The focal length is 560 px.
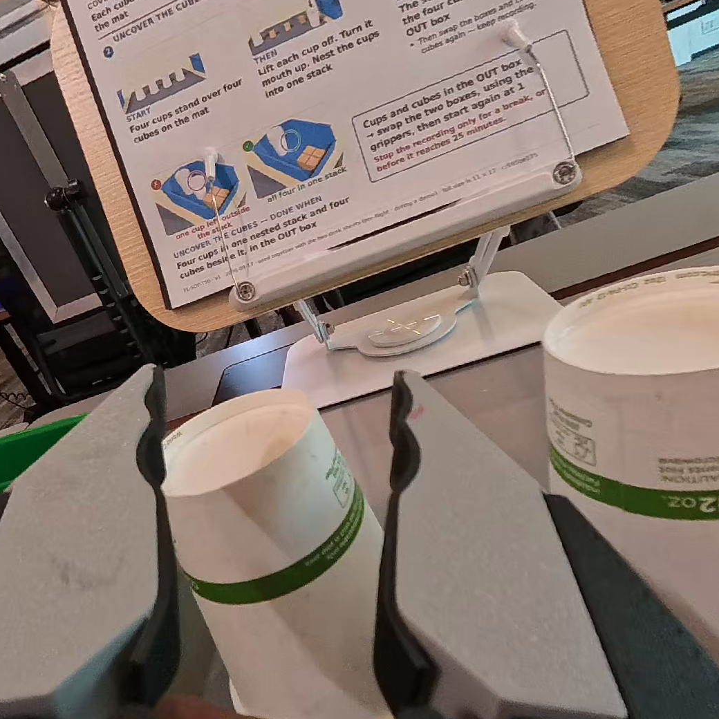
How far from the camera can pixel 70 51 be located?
14.09 inches

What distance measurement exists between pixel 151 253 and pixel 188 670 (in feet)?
0.833

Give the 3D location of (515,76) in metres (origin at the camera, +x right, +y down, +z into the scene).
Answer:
(0.083, -0.158, 0.355)

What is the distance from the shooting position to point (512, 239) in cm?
255.8

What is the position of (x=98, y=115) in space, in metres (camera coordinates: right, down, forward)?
(-0.173, -0.156, 0.360)

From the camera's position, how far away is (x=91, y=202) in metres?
0.724

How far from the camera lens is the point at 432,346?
45.8cm

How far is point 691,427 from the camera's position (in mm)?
142

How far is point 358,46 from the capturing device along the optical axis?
1.167 ft

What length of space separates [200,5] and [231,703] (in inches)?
15.21

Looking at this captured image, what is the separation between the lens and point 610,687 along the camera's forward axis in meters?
0.065

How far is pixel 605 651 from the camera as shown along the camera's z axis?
6.9 centimetres

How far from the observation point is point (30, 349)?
2006mm

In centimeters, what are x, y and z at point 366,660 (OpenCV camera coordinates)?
(0.1, 10.3, 18.1)

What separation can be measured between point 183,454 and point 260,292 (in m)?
0.178
